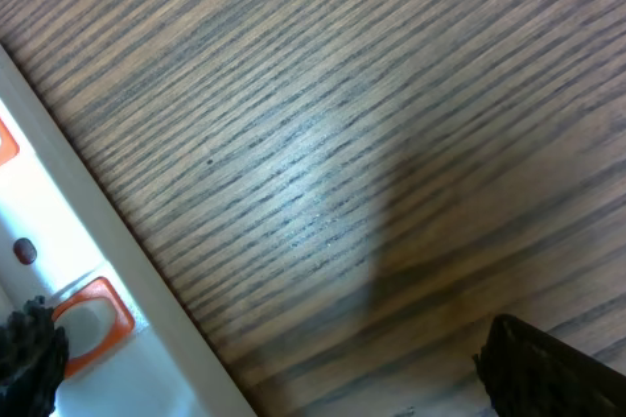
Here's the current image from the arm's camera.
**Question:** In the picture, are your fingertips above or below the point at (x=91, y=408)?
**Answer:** Above

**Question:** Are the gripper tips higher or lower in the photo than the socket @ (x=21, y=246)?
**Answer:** Lower

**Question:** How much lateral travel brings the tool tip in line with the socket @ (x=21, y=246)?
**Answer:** 6.5 centimeters to the left

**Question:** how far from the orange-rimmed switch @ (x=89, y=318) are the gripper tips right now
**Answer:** About 4.7 centimeters

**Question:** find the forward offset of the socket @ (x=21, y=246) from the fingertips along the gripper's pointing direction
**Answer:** About 1.7 centimeters

